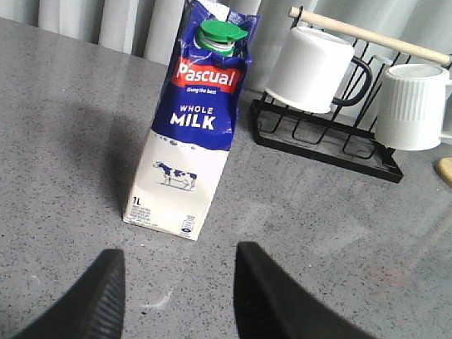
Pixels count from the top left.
Does the milk carton stretch wider than 0.1 meters? (Y/N)
Answer:
N
between the milk carton and the cup seen at (413, 87) which is further from camera
Answer in a sentence.
Answer:
Measured from the camera, the farther of the milk carton and the cup seen at (413, 87) is the cup.
wondering how long the milk carton is
Answer in a sentence.
Answer:
The span of the milk carton along its longest direction is 0.201 meters.
